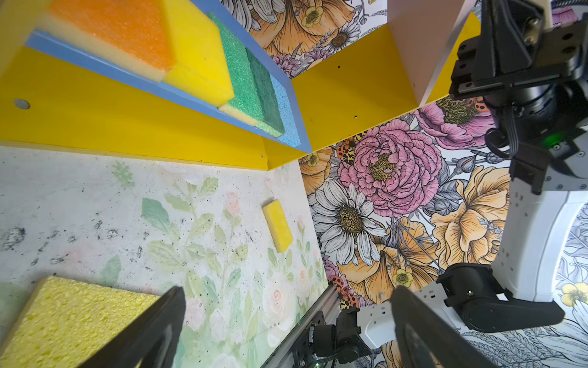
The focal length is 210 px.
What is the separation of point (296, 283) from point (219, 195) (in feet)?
1.074

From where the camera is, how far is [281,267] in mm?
537

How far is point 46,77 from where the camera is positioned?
0.210m

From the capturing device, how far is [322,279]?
0.752 metres

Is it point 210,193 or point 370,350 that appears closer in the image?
point 210,193

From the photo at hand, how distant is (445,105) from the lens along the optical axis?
0.757 meters

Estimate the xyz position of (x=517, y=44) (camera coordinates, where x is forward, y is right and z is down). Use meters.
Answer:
(0.202, 0.211, -0.122)

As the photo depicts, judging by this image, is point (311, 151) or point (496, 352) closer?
point (311, 151)

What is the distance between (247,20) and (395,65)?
0.400 m

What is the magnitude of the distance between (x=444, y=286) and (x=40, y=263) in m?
0.559

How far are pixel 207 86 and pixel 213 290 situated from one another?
0.285 m

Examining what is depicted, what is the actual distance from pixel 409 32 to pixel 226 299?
0.522 meters

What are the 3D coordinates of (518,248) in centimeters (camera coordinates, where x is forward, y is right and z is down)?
(32.9, 33.7, 9.1)

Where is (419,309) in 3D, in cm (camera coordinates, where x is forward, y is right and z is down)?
(8.2, 4.7, 4.4)

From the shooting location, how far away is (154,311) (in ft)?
0.244

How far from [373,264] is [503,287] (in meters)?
0.473

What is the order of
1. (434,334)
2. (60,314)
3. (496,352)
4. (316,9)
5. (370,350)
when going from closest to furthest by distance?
(434,334) → (60,314) → (370,350) → (316,9) → (496,352)

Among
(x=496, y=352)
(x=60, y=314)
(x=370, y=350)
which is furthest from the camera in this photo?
(x=496, y=352)

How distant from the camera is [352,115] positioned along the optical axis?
51.6 centimetres

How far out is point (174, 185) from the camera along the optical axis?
0.325 metres

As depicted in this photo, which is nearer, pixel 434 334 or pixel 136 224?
pixel 434 334

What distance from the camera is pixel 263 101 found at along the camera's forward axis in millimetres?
310

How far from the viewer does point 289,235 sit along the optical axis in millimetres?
575
